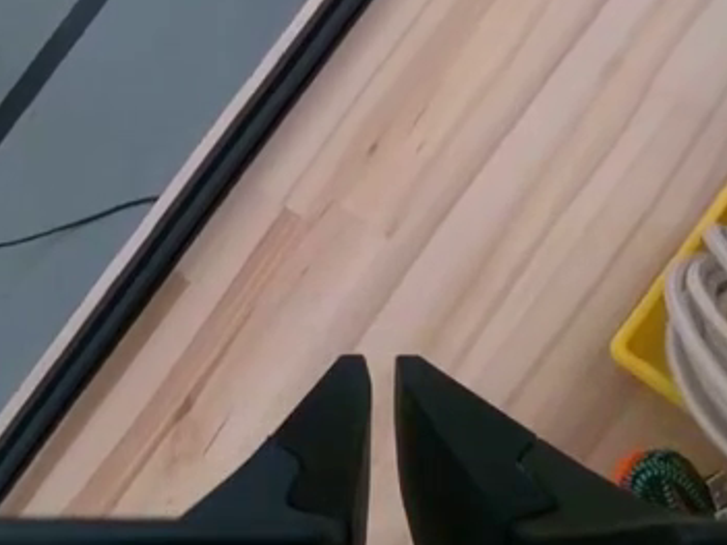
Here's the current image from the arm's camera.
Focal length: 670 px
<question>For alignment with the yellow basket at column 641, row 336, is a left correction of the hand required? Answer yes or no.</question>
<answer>No.</answer>
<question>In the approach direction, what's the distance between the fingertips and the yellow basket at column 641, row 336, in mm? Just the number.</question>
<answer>217</answer>
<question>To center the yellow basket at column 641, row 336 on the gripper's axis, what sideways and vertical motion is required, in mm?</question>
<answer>right 153, down 93</answer>
